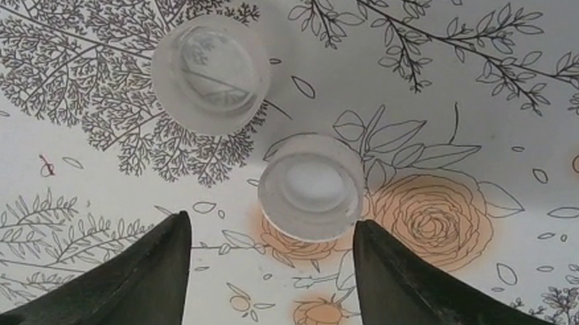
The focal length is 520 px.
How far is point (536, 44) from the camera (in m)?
0.132
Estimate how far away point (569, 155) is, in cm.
14.4
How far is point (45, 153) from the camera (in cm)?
18.3
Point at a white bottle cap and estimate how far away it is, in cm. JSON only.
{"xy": [212, 75], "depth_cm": 14.6}
